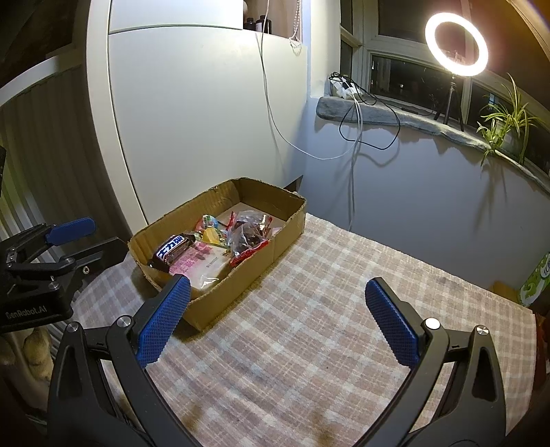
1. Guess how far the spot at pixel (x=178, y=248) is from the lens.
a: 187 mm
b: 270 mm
b
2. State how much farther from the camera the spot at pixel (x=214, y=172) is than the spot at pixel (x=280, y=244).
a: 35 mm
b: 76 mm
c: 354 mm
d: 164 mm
d
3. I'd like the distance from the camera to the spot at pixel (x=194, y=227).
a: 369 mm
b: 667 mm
a
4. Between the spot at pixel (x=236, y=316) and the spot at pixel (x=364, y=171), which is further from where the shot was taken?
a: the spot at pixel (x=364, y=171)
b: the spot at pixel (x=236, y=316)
a
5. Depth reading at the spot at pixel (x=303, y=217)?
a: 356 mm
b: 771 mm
a
